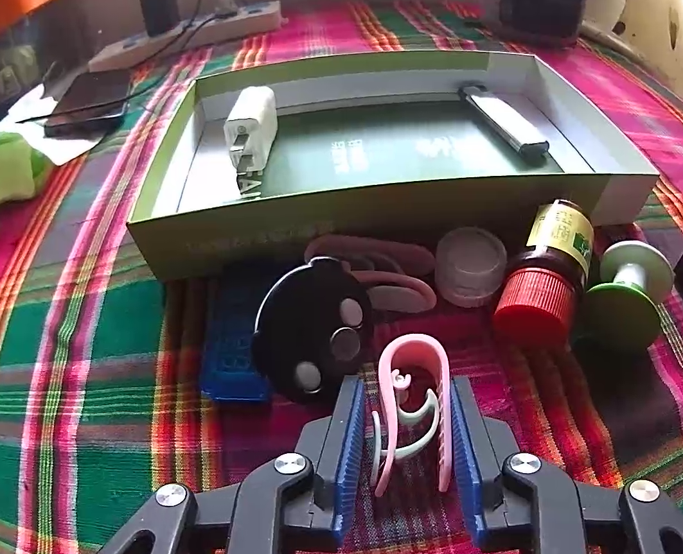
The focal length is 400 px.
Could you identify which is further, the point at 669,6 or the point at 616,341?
the point at 669,6

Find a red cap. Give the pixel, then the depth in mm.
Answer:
[545,274], 119 mm

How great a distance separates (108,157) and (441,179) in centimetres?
24.2

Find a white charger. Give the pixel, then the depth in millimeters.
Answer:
(251, 120), 184 millimeters

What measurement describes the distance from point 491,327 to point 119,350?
15.1 centimetres

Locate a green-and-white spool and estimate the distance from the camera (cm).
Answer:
[629, 293], 10.8 cm

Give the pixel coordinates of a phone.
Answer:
(89, 101)

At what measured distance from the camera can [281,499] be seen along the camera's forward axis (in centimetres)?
6.9

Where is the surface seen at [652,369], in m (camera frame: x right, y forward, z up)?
(0.122, 0.119, -0.037)

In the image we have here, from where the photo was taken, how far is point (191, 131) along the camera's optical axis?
0.22 m

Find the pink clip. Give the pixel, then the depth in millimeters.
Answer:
(414, 402), 123 millimeters

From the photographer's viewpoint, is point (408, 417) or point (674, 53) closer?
point (408, 417)

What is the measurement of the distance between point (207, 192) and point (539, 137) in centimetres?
18.9

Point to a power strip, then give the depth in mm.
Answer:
(202, 38), 390 mm

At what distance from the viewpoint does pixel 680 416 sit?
0.339 ft

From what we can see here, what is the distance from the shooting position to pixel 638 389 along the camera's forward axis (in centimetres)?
11.5

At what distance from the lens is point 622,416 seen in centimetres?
10.9

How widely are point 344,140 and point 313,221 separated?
95 mm

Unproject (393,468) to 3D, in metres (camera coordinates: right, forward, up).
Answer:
(0.015, 0.112, -0.059)

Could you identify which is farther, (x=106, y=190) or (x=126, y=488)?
(x=106, y=190)

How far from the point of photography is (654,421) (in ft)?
0.35

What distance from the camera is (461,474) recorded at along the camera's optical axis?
80 mm

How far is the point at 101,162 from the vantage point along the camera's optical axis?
0.24m
